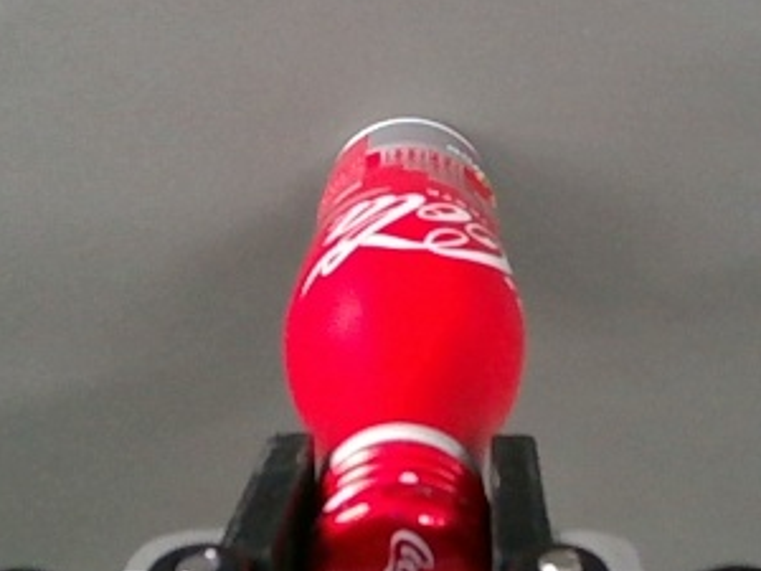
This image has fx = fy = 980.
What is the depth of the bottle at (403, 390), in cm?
17.9
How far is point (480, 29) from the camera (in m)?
0.30
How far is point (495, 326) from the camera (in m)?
0.18
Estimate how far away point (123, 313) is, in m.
0.32
